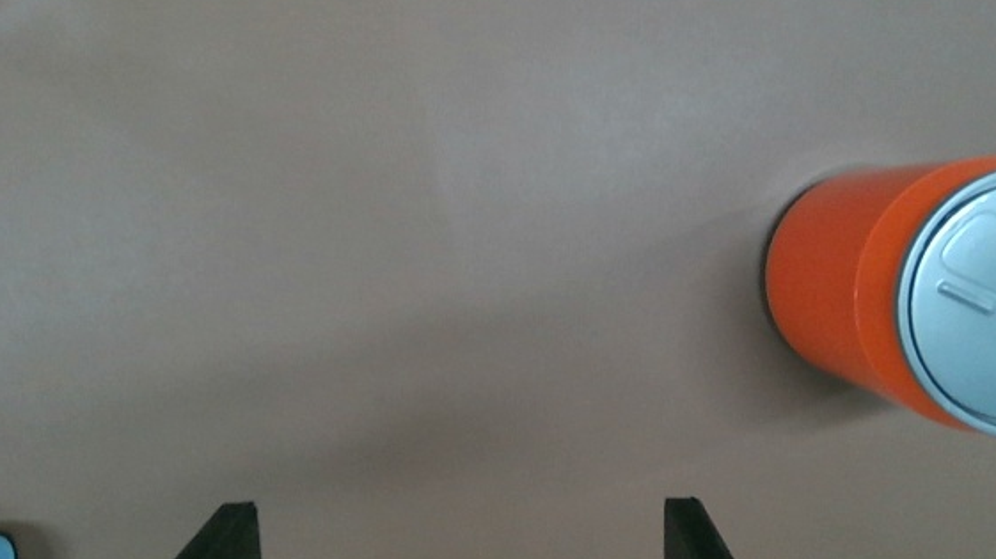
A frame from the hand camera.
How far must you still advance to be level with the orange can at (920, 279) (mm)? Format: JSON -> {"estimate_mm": 241}
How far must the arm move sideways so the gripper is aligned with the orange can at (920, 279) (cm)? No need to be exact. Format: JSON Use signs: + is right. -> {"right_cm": 26}
